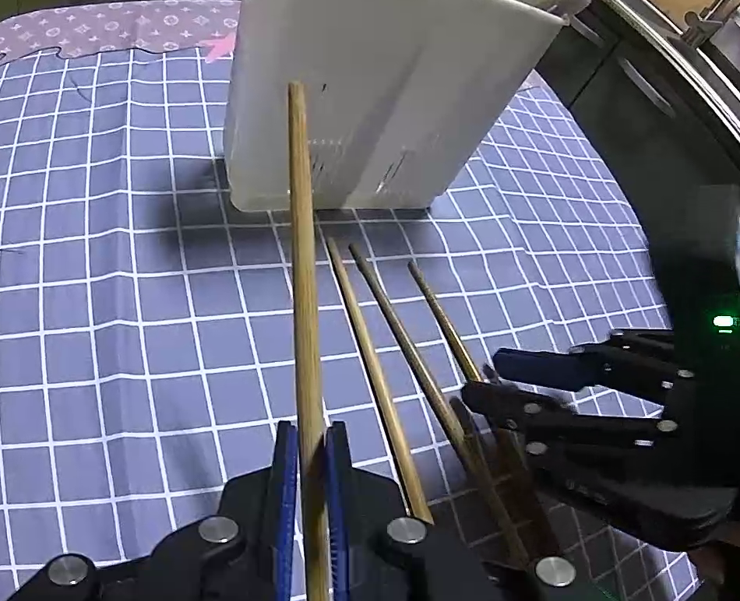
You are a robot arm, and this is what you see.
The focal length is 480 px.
Determine whether the spot at (x=161, y=9) is located at a distance greater than 50 centimeters from the camera.
Answer: no
What is the distance between the camera and the spot at (x=287, y=349), in centimetres? Reply in plain English.
Answer: The depth is 23.4 centimeters.
depth from camera for the spot at (x=625, y=561)
[centimetres] Reply in plain English.
Answer: It's 24.2 centimeters away.
Please tell me the depth of the spot at (x=351, y=563) as seen from the camera. [centimetres] Reply in plain English.
Answer: 7.4 centimeters or so.
What's the depth to the spot at (x=177, y=510), in centimetres? Reply in plain English.
Answer: Roughly 17.8 centimeters from the viewpoint.
I'd like the distance from the camera to the spot at (x=19, y=138). [centimetres] Reply in plain English.
Answer: 23.5 centimeters from the camera.
